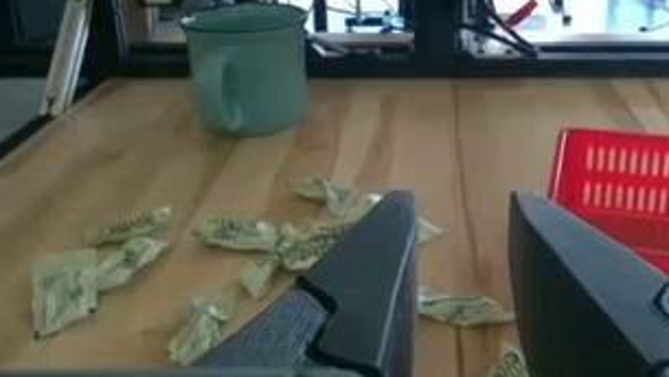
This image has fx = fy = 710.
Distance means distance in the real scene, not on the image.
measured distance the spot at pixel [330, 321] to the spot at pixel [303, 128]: 0.58 meters
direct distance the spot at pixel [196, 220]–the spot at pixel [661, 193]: 0.31 meters
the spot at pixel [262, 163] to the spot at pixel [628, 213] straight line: 0.28 meters
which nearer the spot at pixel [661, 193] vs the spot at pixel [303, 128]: the spot at pixel [661, 193]
